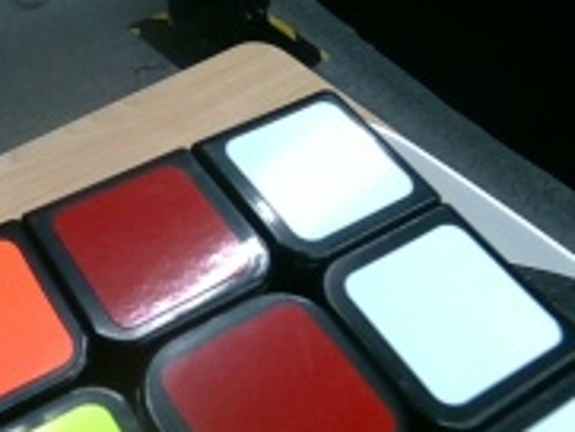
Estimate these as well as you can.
From the viewpoint of this photo, pixel (x=131, y=115) is 0.44 m away.
When pixel (x=328, y=20) and pixel (x=538, y=262) are compared by distance to the camera, the closer is pixel (x=538, y=262).
Comparing pixel (x=297, y=71) with pixel (x=46, y=36), the object at greater depth is pixel (x=46, y=36).
Pixel (x=119, y=81) has a depth from the camera of 1.45 m.
The camera's distance to pixel (x=71, y=65) comes out to 1.44 m.
